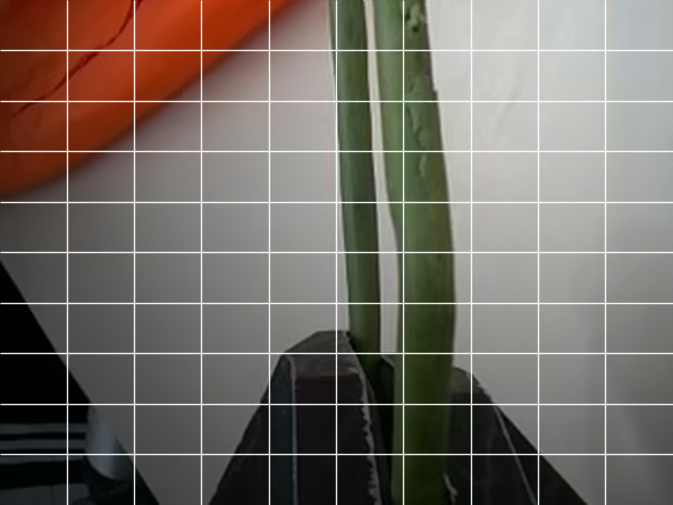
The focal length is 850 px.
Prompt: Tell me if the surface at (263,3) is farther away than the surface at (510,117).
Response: yes

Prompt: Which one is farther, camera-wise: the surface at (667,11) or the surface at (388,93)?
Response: the surface at (667,11)

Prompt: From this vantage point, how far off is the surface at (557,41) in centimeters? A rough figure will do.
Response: approximately 16 cm

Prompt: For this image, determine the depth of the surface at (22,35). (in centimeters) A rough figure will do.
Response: approximately 32 cm

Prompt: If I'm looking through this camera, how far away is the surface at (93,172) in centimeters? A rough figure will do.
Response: approximately 30 cm

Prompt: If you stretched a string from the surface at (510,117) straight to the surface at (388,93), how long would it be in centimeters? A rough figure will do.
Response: approximately 11 cm

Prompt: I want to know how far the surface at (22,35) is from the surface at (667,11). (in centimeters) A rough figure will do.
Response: approximately 25 cm

